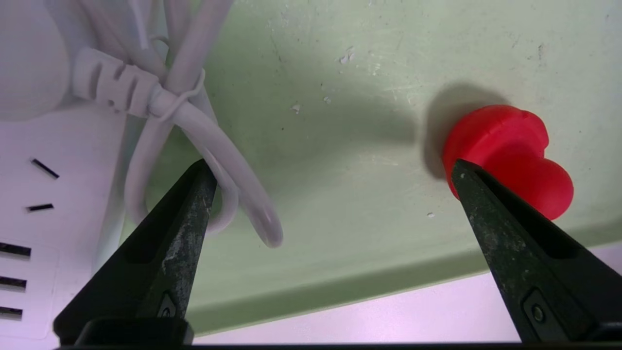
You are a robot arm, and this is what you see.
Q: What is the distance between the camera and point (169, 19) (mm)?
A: It's about 77 millimetres away.
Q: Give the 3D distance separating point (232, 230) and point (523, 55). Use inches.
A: Estimated: 5.8 inches.
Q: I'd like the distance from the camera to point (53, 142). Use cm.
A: That's 8.4 centimetres.
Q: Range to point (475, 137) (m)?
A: I'd say 0.121 metres.
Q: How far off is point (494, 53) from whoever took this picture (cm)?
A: I'd estimate 12.8 centimetres.
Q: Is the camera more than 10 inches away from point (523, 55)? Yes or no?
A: No.
